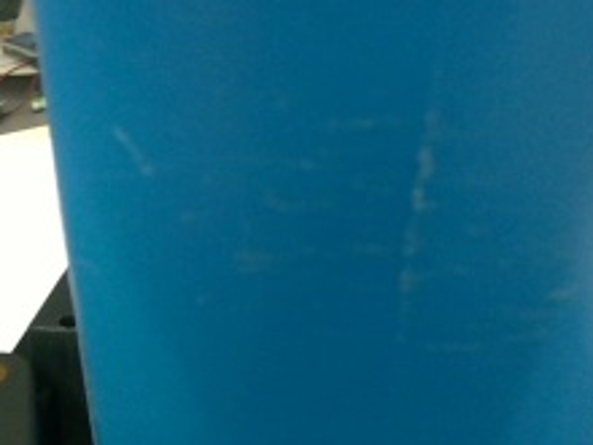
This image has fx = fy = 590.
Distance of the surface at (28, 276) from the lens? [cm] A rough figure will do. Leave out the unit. 41
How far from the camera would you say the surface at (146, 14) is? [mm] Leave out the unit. 38
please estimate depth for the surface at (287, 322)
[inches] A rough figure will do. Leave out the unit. 2
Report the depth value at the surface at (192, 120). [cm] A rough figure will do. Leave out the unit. 4
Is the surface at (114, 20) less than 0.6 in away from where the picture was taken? no
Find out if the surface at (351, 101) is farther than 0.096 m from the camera no
